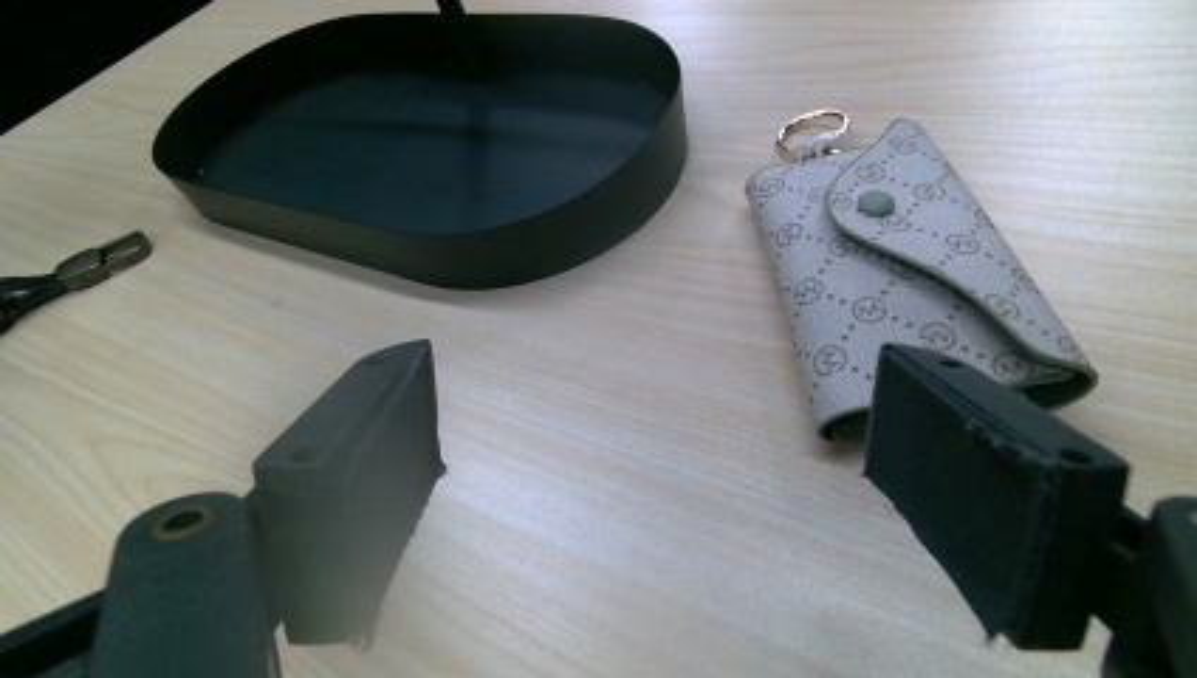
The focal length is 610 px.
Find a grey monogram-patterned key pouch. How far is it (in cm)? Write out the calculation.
Position in the image: (899, 272)
Opposite edges: (791, 320), (1012, 253)
Apparent size = √((1012 − 791)² + (320 − 253)²) = 231 px
Physical size ≈ 5.9 cm
Depth = focal length × physical size / apparent size = 610 × 5.9 / 231 = 15.6 cm
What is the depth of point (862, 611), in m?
0.139
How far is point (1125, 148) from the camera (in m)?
0.207
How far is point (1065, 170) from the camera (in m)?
0.207
